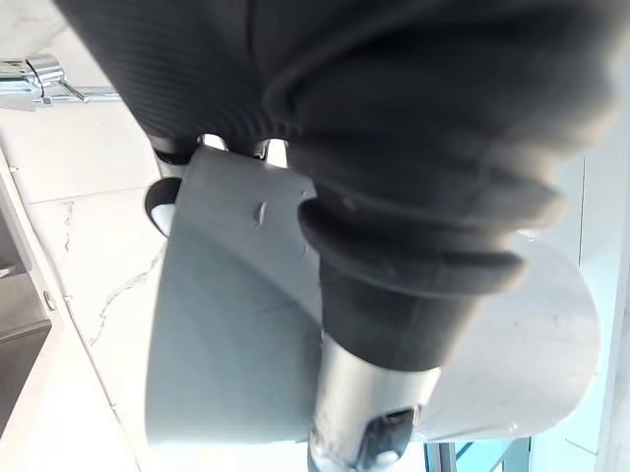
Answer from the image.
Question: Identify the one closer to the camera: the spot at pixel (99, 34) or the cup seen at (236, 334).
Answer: the spot at pixel (99, 34)

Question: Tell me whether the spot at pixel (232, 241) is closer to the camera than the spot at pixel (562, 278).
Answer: yes

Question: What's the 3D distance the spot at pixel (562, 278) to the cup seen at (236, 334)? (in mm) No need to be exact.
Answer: 111 mm

